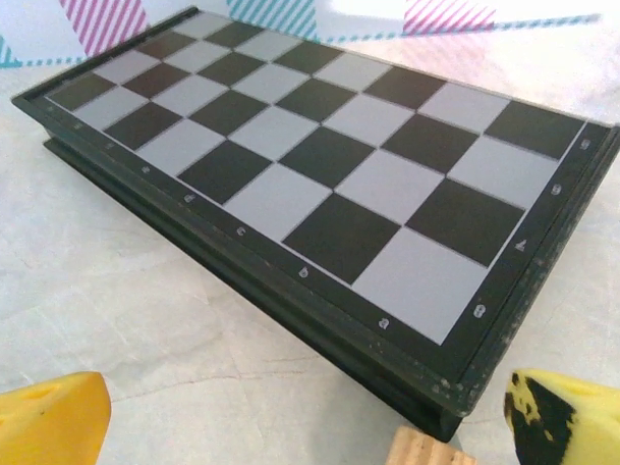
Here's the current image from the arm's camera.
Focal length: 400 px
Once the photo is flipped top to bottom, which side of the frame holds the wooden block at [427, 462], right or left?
right
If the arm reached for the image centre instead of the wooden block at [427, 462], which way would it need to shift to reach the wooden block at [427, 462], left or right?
right
